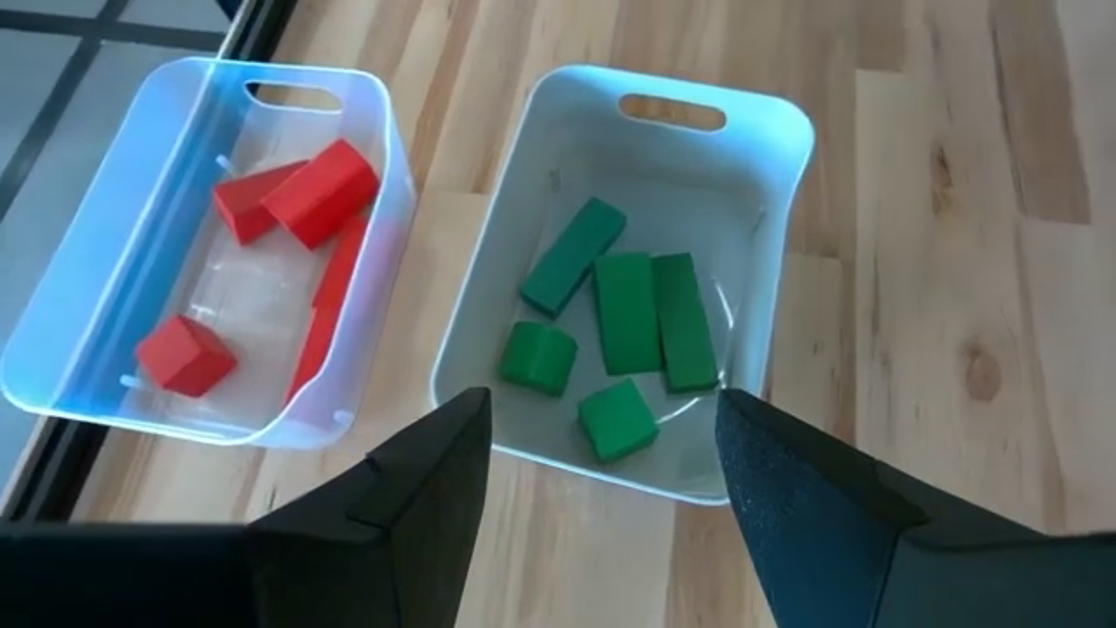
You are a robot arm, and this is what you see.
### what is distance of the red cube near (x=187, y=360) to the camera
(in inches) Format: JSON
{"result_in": 11.6}

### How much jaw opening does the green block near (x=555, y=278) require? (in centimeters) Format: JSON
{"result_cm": 2.5}

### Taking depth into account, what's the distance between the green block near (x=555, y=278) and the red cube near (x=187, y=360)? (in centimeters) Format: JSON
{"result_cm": 19.9}

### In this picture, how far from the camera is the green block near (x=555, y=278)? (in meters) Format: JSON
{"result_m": 0.318}

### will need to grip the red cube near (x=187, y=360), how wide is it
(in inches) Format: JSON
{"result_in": 1.6}

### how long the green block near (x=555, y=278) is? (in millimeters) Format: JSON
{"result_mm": 75}

